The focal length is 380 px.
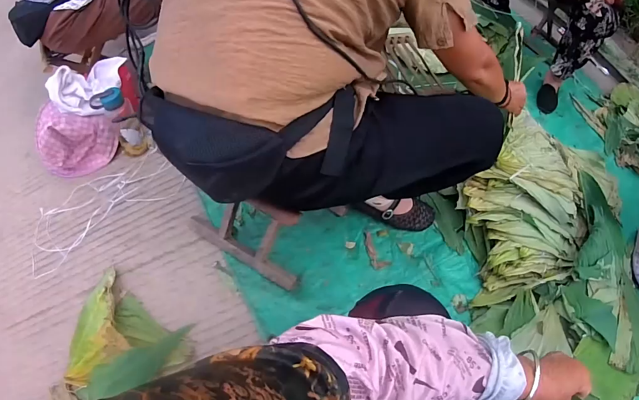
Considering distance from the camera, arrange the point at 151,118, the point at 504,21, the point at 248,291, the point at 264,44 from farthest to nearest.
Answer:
the point at 504,21 > the point at 248,291 > the point at 151,118 > the point at 264,44

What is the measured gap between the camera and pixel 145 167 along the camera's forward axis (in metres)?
1.033

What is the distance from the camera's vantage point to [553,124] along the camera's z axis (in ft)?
4.338

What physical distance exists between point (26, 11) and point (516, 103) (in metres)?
1.376

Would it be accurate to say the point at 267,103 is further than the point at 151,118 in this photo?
No

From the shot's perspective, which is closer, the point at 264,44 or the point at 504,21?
the point at 264,44

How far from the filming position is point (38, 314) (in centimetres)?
75.8

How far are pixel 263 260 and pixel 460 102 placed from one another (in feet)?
1.775

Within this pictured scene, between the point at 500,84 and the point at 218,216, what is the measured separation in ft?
2.403

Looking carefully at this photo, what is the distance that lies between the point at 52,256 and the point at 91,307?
0.774ft

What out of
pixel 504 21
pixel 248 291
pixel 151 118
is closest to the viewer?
pixel 151 118

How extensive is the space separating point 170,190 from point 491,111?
0.828 metres

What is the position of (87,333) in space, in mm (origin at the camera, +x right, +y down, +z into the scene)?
(-542, 308, 741)

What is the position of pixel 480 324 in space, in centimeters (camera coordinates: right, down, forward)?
(39.1, 27.6, 81.2)

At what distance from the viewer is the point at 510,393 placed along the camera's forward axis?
1.071ft

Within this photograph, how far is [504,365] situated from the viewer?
332 mm

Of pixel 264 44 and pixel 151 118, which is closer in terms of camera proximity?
pixel 264 44

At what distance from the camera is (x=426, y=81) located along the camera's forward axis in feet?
2.804

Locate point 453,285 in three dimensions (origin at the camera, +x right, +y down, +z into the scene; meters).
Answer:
(0.337, 0.200, 0.894)

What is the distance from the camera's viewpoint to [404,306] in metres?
0.410

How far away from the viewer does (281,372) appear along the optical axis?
21.7cm

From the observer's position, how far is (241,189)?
1.840ft

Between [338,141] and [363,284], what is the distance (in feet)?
1.538
